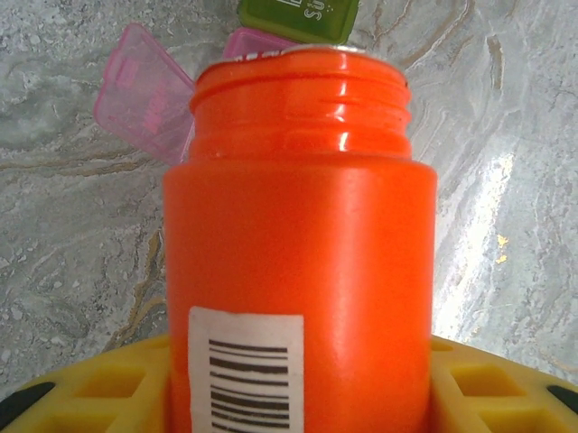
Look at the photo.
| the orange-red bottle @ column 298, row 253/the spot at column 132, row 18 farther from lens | the spot at column 132, row 18 |
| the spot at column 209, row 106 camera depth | 6.3 cm |
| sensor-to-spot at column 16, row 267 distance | 13.6 cm |
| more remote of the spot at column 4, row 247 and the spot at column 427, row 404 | the spot at column 4, row 247 |
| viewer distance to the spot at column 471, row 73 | 15.2 cm |
